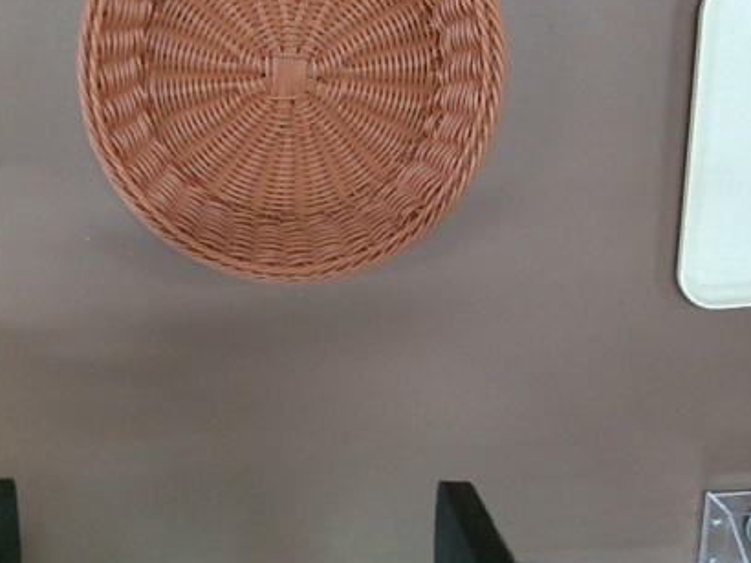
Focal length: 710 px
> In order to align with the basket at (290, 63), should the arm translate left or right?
right
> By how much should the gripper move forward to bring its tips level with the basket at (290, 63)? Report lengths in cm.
39.1
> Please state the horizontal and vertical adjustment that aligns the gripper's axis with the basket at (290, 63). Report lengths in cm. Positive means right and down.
(1.8, -13.8)
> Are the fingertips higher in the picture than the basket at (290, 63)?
no
